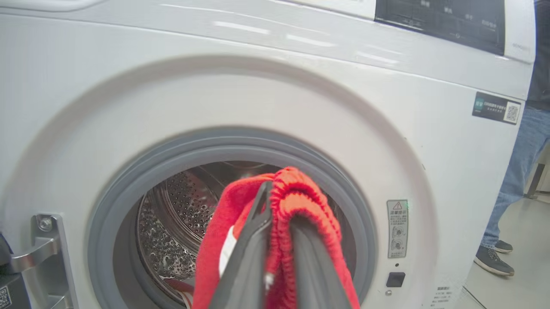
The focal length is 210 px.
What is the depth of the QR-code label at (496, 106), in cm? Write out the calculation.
Real span ≈ 2.4 cm
Endpoints: (493, 120), (499, 97)
Span in the image = √((499 - 493)² + (120 - 97)²) = 24 px
Depth = focal length · real span / span in the image = 210 · 2.4 / 24 = 21.0 cm
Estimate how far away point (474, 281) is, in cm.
89.1
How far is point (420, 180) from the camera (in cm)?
21.1
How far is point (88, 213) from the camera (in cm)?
18.6
